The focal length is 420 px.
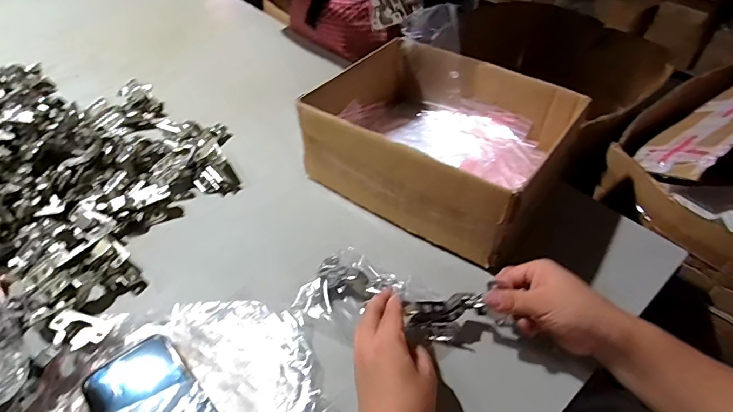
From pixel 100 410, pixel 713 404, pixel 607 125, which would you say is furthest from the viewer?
pixel 607 125

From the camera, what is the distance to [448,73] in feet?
2.176

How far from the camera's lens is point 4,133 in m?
0.640

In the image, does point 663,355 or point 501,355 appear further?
point 501,355

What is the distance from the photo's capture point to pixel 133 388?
0.398m

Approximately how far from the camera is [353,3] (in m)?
0.835

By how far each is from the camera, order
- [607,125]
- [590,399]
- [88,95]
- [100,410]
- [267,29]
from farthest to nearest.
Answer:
[267,29], [88,95], [607,125], [590,399], [100,410]

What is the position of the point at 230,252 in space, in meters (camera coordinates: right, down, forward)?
(-0.171, 0.058, 0.534)

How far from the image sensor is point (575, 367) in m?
0.419

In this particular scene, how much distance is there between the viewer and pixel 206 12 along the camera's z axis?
1.126m

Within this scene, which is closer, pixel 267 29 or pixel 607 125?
pixel 607 125

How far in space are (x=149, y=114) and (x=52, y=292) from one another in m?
0.378

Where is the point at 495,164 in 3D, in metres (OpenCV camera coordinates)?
(0.184, -0.059, 0.597)

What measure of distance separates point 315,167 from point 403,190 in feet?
0.504

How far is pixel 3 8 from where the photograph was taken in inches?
43.59

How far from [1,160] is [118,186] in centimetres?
16.0

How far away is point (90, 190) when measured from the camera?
570 millimetres

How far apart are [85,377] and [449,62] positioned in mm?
608

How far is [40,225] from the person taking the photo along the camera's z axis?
21.67 inches

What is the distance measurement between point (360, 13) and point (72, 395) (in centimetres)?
75.3

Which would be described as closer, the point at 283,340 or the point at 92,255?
the point at 283,340

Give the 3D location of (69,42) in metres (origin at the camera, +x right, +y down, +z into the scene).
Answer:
(-0.684, -0.376, 0.989)

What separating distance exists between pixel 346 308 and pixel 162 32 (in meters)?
0.934
